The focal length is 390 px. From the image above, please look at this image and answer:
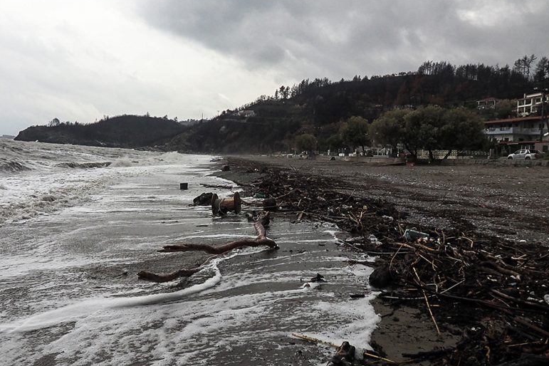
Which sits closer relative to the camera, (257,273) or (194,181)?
(257,273)

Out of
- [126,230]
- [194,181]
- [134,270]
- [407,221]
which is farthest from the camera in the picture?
[194,181]

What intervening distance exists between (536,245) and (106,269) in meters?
8.06

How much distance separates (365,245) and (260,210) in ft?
16.3

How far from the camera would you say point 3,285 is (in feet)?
17.6

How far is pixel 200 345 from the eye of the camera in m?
4.05

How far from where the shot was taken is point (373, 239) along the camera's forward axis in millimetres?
9022

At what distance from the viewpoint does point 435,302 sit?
17.3ft

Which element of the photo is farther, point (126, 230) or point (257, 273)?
point (126, 230)

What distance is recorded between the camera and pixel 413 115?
54.4 meters

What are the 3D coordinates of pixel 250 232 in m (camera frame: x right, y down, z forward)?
(-0.64, 1.10, 9.50)

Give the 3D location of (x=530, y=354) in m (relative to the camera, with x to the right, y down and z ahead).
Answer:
(2.13, 1.41, 3.81)

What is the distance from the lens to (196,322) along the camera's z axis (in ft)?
15.0

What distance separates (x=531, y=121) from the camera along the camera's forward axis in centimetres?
8288

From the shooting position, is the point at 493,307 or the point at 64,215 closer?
the point at 493,307

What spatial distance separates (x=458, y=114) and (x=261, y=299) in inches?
2156

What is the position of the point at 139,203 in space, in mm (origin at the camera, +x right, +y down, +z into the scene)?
(-4934, 663, 13933)

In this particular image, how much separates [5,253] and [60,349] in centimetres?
434

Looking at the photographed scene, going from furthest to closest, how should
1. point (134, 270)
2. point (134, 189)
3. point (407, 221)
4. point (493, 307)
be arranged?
point (134, 189), point (407, 221), point (134, 270), point (493, 307)

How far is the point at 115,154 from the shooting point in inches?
2851

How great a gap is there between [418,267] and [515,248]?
2563mm

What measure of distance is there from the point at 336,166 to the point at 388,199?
34.7 m

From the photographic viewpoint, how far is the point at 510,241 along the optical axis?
344 inches
